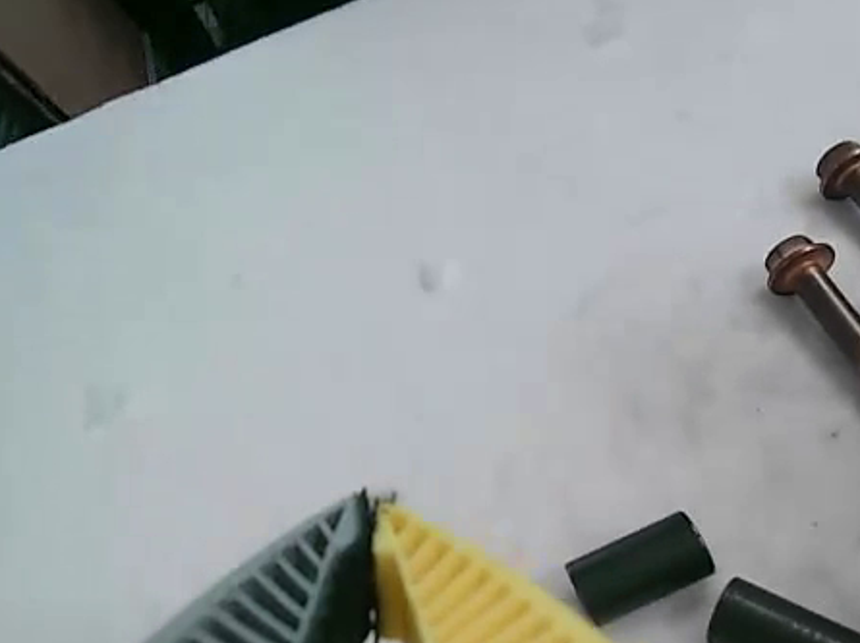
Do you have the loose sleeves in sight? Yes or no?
Yes
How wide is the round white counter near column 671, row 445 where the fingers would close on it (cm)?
No round white counter in view
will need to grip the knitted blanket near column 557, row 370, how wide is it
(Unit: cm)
Not in this picture
